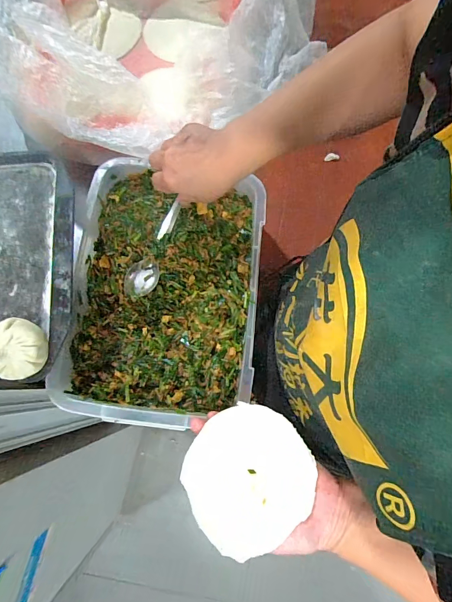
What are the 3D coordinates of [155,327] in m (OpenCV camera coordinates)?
(-0.102, 0.038, 0.500)

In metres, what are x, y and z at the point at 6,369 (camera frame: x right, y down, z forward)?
(-0.242, 0.076, 0.380)

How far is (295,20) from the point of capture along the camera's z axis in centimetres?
56.6

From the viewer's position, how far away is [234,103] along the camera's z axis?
1.591 feet

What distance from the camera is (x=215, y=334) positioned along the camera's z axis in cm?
46.1

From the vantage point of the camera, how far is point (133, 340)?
0.498 m

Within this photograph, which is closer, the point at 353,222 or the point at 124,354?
the point at 353,222

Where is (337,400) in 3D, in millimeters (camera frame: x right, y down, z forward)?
(81, 73, 251)

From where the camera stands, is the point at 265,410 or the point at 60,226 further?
the point at 60,226

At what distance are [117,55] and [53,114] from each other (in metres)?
0.184

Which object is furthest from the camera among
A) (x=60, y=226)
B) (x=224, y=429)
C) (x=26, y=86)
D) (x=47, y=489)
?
(x=47, y=489)

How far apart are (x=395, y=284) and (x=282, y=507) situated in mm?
234

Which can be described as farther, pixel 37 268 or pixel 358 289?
pixel 37 268

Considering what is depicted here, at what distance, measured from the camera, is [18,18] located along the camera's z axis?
1.607ft

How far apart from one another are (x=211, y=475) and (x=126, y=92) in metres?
0.496

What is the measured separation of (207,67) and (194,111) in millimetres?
62

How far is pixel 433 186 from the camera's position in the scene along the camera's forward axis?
7.74 inches

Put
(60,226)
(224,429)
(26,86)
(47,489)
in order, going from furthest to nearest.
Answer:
(47,489), (26,86), (60,226), (224,429)

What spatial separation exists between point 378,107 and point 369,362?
24.4 centimetres

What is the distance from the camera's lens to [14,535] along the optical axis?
42.05 inches

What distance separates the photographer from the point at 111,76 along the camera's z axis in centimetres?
47.0

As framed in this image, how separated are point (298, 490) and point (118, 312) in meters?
0.325

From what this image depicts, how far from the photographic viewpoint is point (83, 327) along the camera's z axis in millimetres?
467
